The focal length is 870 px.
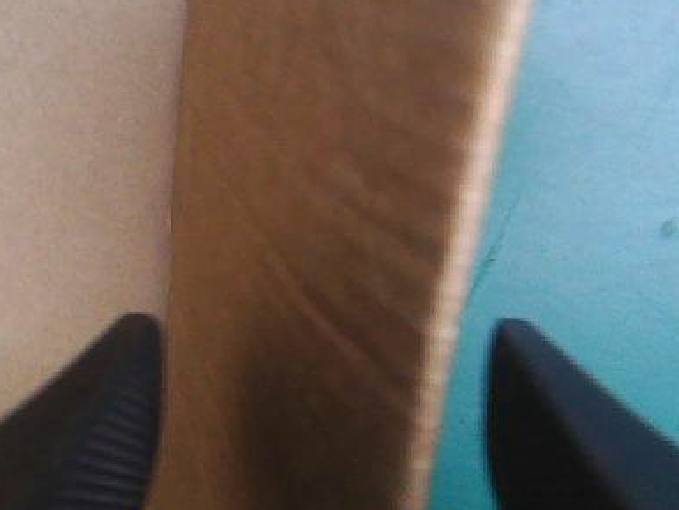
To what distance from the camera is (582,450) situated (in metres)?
0.089

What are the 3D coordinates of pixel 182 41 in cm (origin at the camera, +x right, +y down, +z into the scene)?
(-3.1, -4.2, 16.7)

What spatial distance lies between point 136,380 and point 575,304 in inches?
4.36

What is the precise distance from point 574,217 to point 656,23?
0.042 m

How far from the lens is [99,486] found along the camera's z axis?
0.096 m

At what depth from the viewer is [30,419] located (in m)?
0.091

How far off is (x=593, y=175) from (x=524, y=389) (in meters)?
0.085

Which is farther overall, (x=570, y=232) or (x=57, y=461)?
(x=570, y=232)

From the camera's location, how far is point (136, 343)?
4.29 inches

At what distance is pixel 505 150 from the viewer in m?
0.177

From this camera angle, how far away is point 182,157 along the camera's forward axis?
170mm

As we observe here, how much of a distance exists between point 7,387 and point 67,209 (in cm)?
4.4

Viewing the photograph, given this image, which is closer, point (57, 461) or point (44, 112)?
point (57, 461)

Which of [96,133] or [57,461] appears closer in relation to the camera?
[57,461]

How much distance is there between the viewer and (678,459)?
89 millimetres

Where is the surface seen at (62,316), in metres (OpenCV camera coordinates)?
(-0.060, 0.013, 0.189)

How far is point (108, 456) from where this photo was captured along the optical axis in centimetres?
9.9

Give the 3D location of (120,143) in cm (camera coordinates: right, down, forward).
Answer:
(-4.5, -2.3, 17.5)

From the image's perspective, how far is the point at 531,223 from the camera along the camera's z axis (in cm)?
18.2

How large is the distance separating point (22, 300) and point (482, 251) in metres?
0.098

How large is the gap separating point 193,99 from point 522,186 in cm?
6.9
